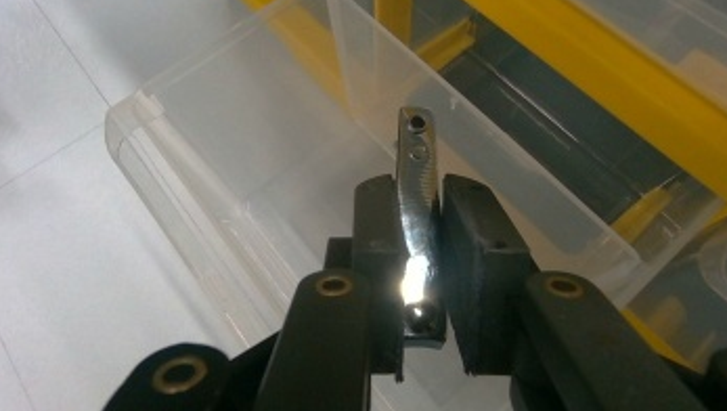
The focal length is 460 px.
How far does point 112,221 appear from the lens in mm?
221

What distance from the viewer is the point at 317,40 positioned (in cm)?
15.3

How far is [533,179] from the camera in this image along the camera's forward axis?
0.112 meters

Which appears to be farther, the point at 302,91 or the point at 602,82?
the point at 302,91

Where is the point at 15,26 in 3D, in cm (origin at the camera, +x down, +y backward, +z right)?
(-10.6, -27.0, -20.5)

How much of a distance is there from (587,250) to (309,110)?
0.163m

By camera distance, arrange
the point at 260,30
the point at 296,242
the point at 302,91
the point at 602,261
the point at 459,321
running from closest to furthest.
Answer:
the point at 459,321, the point at 602,261, the point at 260,30, the point at 296,242, the point at 302,91

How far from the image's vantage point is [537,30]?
106 mm

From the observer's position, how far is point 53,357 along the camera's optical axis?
0.198m

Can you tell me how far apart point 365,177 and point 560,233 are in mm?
116

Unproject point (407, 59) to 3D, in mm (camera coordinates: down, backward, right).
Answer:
(-41, -126, 12)

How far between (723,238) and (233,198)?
18.9 cm

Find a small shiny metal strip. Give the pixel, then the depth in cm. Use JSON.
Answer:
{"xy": [415, 179], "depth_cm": 9.1}

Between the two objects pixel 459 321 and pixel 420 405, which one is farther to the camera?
pixel 420 405

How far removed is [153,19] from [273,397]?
277 millimetres

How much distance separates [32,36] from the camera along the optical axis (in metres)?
0.267

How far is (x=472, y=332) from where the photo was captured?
3.01 inches

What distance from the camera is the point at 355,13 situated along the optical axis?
0.133 m
